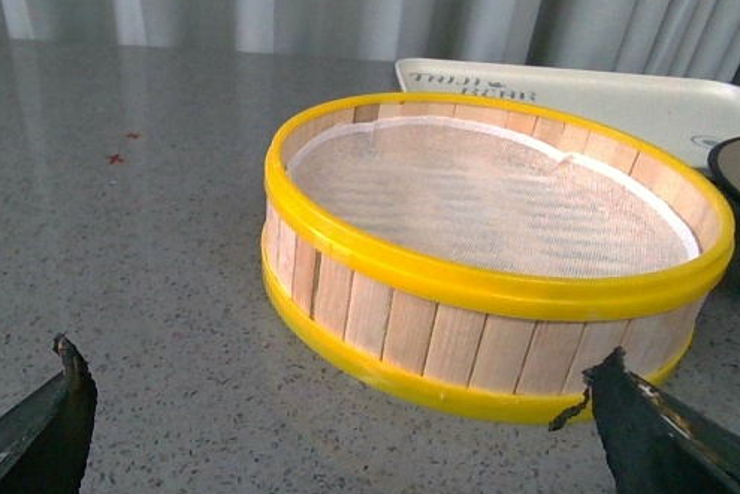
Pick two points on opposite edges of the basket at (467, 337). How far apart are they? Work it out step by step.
Actual size ≈ 18.2 cm
Edges: (269, 203), (698, 310)
Apparent size = √((698 - 269)² + (310 - 203)²) = 442 px
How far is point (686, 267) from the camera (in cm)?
22.4
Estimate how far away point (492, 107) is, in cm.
38.1
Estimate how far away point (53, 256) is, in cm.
32.5
